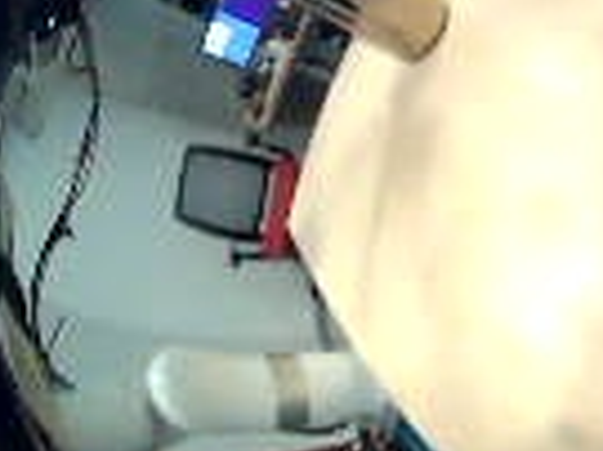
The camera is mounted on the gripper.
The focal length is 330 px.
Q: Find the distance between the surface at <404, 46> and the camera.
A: ~40.3 cm
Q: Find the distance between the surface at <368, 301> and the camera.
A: ~45.4 cm
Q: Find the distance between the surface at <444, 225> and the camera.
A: ~32.0 cm
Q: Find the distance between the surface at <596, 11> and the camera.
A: ~17.0 cm
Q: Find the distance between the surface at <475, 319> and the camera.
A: ~26.7 cm
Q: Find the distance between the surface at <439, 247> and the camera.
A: ~32.3 cm
